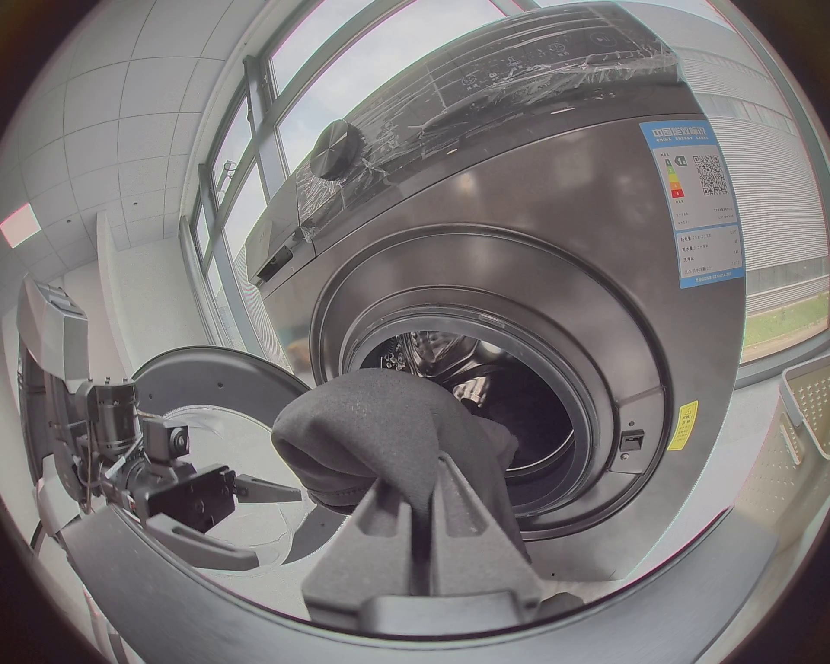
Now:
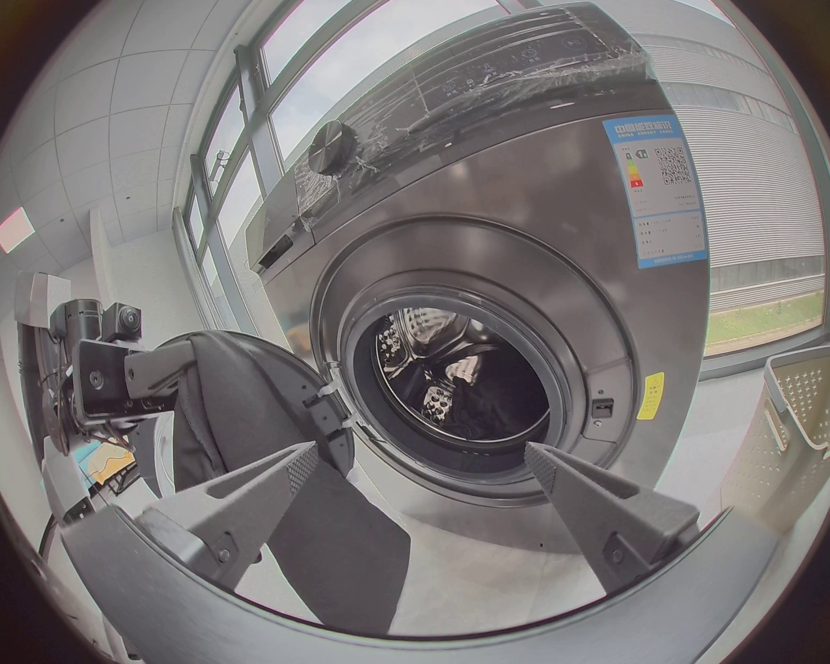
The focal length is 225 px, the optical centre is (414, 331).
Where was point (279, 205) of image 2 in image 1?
[281, 215]
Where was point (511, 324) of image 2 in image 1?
[536, 349]
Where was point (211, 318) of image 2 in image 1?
[215, 328]
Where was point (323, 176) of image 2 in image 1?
[326, 181]
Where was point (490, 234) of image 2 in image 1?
[514, 248]
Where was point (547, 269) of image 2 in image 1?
[580, 288]
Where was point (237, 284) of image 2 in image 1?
[242, 295]
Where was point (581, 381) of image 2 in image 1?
[611, 413]
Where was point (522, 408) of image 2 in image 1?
[536, 434]
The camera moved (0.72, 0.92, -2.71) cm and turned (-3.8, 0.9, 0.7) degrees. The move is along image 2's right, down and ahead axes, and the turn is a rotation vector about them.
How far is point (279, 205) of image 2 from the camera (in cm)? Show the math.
Same point in image 1: (281, 215)
Lens distortion: too large to triangulate
Depth by eye: about 26.4 cm
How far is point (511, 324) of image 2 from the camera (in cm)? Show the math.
Same point in image 1: (536, 349)
Lens distortion: too large to triangulate
Depth by eye: about 19.6 cm
